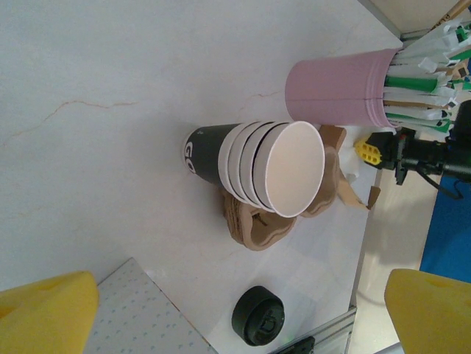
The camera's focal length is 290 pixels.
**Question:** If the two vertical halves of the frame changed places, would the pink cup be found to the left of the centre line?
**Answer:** yes

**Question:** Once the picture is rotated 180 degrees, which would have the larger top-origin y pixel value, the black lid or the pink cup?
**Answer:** the pink cup

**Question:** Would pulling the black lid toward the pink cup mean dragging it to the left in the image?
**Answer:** no

